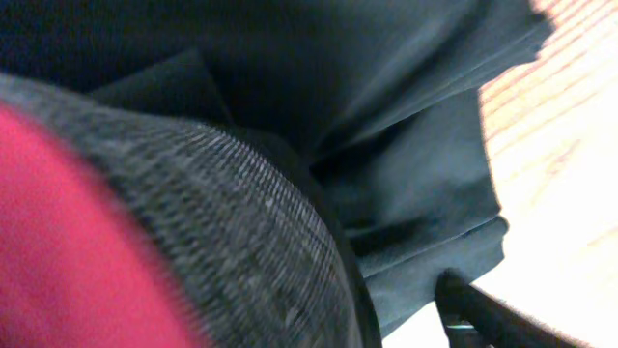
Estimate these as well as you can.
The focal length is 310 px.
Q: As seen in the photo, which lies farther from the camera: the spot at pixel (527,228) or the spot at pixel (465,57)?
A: The spot at pixel (527,228).
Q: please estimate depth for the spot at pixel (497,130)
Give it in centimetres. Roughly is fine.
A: 14 cm.
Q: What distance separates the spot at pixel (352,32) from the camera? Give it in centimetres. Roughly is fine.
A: 11 cm.
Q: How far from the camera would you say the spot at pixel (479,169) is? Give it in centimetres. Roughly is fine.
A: 14 cm.
